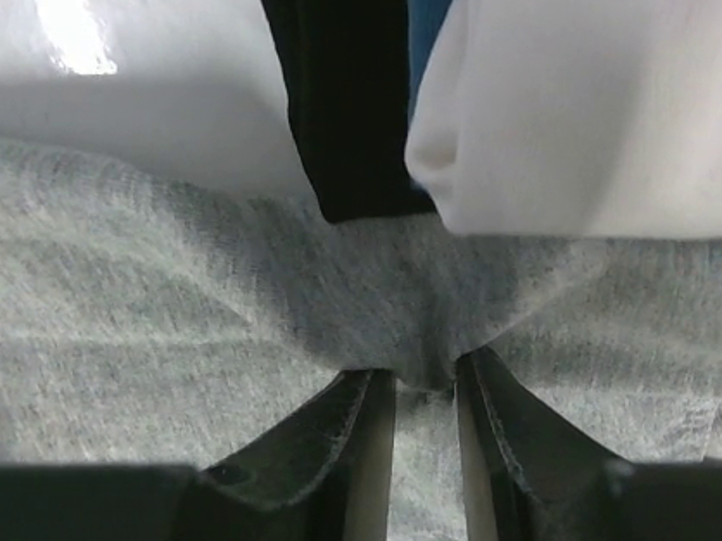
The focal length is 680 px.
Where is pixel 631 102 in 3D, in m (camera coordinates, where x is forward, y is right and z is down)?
(0.068, 0.028, -0.018)

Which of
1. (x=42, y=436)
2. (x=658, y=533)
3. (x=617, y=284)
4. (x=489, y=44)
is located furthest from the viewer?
(x=42, y=436)

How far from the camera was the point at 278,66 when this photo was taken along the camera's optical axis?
4.62 inches

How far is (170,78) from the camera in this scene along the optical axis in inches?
4.64

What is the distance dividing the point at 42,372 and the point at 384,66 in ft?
0.325

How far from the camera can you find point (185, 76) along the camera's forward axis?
0.118m

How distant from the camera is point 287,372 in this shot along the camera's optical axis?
0.491 ft

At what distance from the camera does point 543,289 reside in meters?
0.128

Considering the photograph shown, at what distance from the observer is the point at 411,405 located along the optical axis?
15.2 centimetres

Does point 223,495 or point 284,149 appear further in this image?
point 284,149

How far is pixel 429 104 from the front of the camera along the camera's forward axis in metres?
0.079

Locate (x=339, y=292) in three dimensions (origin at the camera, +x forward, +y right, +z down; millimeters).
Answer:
(131, -4, 4)

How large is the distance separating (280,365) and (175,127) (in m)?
0.055

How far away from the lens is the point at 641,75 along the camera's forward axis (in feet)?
0.216

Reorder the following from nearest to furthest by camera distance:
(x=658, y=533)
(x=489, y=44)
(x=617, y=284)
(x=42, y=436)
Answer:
1. (x=658, y=533)
2. (x=489, y=44)
3. (x=617, y=284)
4. (x=42, y=436)

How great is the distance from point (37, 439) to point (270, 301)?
0.069 metres

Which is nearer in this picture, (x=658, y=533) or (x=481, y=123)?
(x=658, y=533)

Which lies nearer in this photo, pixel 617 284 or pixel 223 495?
pixel 223 495

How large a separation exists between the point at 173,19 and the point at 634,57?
0.254 ft

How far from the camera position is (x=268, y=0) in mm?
106

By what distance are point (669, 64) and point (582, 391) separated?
0.325 feet

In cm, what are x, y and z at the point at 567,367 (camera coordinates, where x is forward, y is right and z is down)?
(14.4, 4.5, 2.1)

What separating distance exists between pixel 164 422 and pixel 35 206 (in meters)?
0.059
